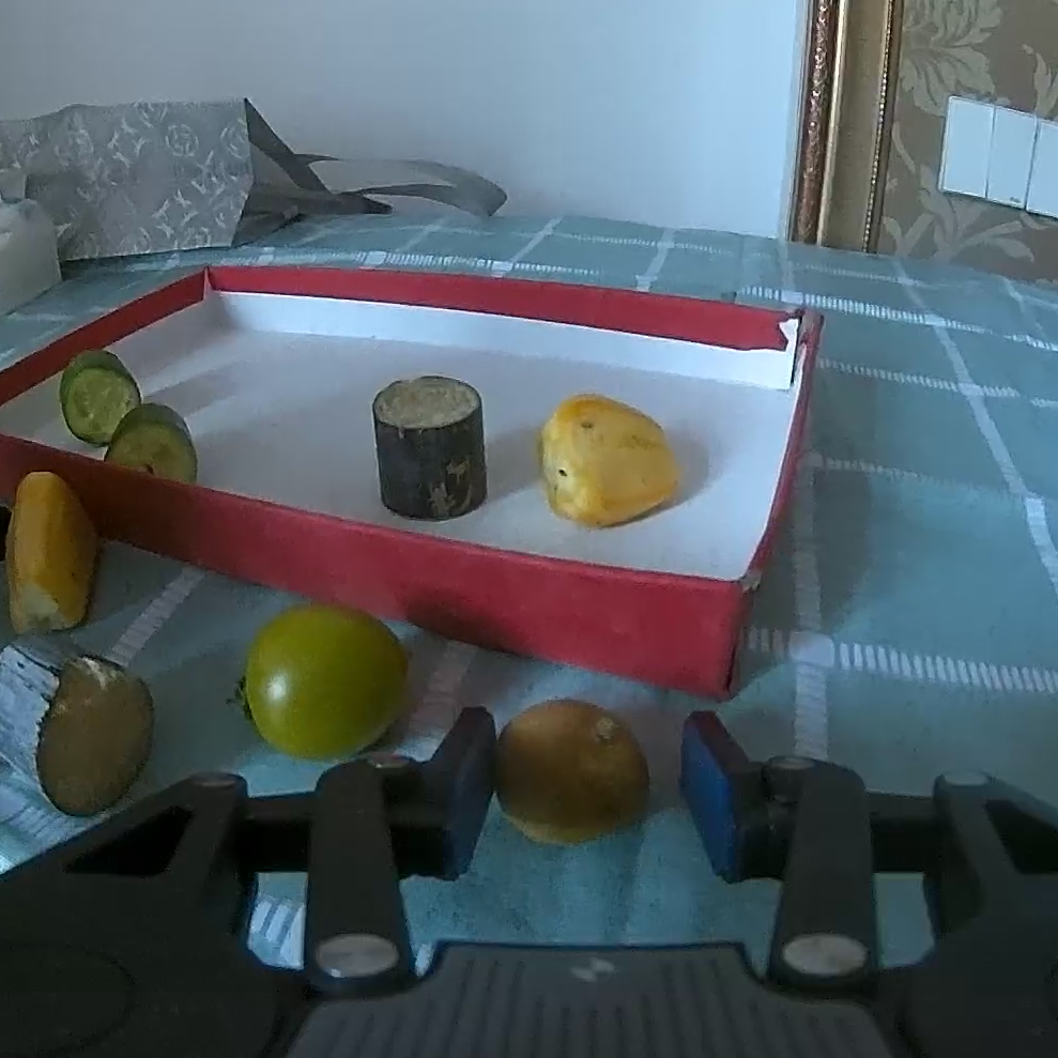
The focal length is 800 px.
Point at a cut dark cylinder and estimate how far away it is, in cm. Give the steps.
Pixel: (432, 475)
Opposite edges: (424, 376), (436, 520)
Size in the image = sqrt((436 - 424)^2 + (520 - 376)^2) = 144 px
Real size: about 4.7 cm
Depth = focal length * real size / size in the image = 800 * 4.7 / 144 = 26.1 cm
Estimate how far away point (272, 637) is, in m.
0.160
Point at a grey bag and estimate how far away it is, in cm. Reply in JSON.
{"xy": [153, 175], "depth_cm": 51.0}
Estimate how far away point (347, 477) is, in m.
0.269
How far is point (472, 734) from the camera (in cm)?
11.8
